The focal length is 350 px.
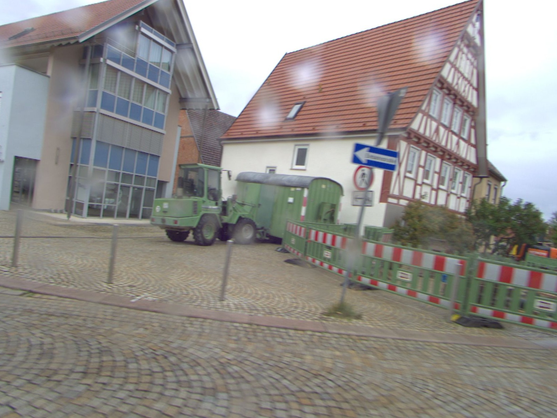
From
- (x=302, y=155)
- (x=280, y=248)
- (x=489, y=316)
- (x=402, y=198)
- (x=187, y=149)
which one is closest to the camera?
(x=489, y=316)

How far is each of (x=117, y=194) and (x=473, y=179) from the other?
78.8 feet

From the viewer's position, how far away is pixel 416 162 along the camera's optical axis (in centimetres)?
1570

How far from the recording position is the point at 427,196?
45.7 feet

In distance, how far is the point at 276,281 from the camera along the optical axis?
23.6ft

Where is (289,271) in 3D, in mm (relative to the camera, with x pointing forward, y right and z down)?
(8489, 266, 1471)

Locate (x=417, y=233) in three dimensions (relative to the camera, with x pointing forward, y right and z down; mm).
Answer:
(12877, 4982, 852)

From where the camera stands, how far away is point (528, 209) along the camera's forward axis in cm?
1589

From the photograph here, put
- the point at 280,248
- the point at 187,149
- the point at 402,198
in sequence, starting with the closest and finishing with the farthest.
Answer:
the point at 280,248, the point at 402,198, the point at 187,149

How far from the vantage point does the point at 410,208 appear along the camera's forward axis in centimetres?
1387

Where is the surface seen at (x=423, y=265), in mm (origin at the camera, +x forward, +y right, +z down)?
(6418, 2596, 981)

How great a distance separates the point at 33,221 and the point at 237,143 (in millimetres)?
11388

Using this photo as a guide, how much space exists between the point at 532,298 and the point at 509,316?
19.9 ft

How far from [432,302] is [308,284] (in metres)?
2.38

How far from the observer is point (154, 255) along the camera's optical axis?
8.39 m

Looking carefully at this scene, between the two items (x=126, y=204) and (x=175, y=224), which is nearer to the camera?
(x=175, y=224)

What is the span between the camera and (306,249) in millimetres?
9573

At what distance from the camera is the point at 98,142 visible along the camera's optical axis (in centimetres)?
1983

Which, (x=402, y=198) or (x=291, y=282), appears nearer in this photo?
(x=291, y=282)

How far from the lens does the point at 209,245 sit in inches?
439

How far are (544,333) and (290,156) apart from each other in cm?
1363

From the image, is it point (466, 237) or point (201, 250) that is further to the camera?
point (466, 237)

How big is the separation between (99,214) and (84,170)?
3566 mm
